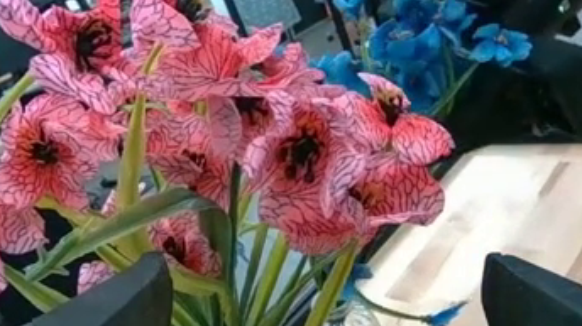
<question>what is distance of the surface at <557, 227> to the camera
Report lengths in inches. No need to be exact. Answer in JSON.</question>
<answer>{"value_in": 23}</answer>
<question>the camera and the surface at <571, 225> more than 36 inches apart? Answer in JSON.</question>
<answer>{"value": false}</answer>
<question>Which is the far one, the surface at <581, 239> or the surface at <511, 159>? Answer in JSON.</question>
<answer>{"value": "surface at <511, 159>"}</answer>
